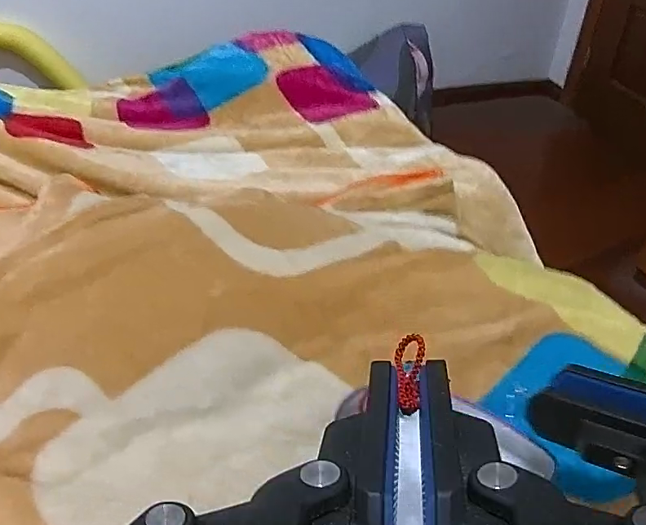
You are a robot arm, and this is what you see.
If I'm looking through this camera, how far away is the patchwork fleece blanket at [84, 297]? 10.4 inches
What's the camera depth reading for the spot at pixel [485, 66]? 69.7 inches
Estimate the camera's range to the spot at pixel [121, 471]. 8.5 inches
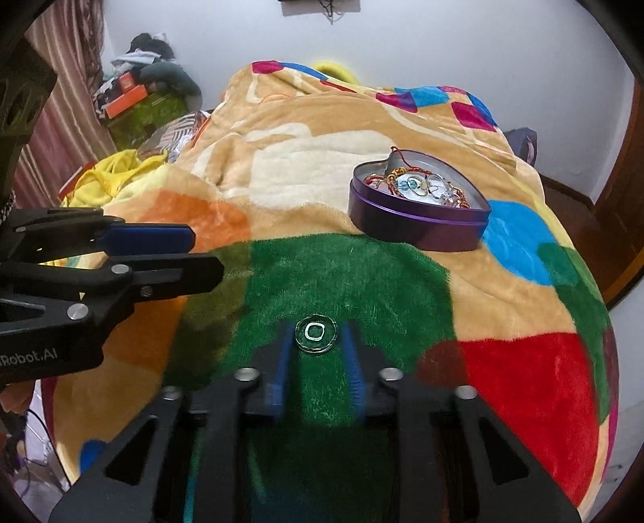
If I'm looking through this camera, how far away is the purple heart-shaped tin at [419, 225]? 5.6 inches
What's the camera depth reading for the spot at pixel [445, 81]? 35.7 inches
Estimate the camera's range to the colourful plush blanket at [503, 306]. 4.4 inches
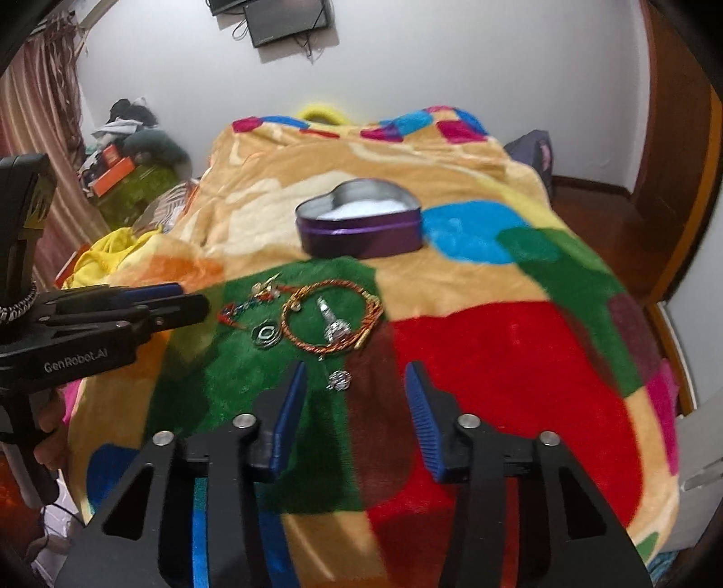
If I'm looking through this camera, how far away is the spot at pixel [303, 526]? 3.4 inches
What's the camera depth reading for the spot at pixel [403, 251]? 8.2 inches
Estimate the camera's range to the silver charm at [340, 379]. 5.5 inches
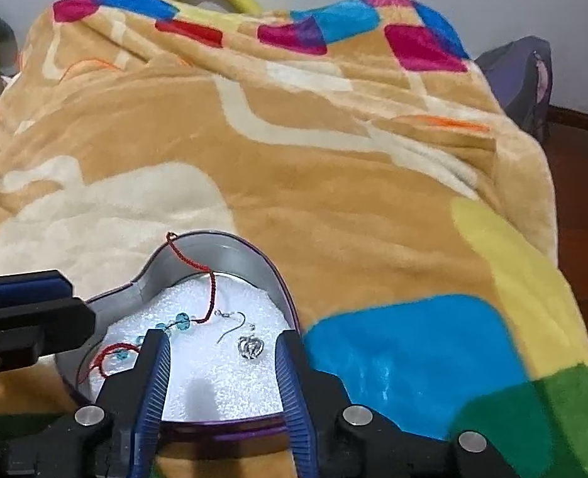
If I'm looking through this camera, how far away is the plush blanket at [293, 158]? 10.0 inches
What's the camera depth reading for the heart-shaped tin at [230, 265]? 6.9 inches
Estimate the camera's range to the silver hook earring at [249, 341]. 6.0 inches
